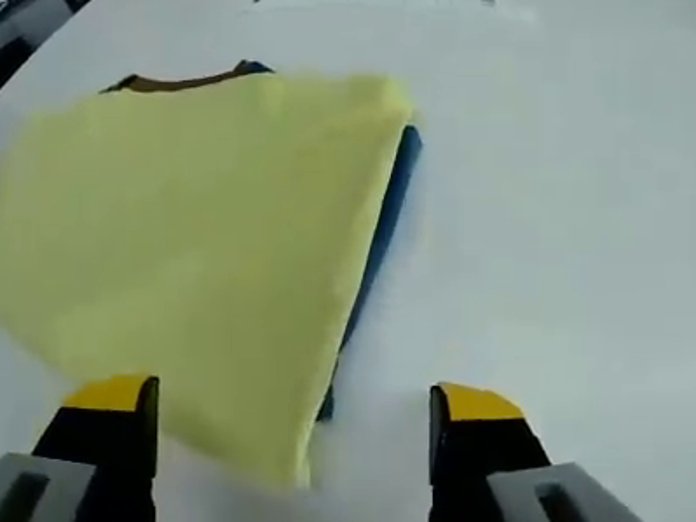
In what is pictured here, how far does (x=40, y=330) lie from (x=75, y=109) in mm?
218

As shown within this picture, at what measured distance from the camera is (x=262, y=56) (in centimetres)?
24.7

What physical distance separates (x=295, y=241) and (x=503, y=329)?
0.316 feet

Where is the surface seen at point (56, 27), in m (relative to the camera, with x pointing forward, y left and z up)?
(1.222, 1.553, 1.260)

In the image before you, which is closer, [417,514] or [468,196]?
[417,514]

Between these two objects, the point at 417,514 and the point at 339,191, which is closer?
the point at 417,514

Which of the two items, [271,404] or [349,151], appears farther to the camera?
[349,151]

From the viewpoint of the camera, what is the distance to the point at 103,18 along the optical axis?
14.87 inches

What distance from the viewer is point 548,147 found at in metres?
0.181

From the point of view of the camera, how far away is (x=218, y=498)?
0.119 meters

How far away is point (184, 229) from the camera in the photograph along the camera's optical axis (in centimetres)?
17.3

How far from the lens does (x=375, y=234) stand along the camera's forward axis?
16.5 cm

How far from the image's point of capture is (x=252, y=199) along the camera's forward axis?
0.171 m

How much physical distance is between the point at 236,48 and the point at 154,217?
17.3 cm

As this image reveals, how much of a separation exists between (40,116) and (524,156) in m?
0.431

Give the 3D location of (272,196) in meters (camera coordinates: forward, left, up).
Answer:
(0.169, 0.035, 0.030)

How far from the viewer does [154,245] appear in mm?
173
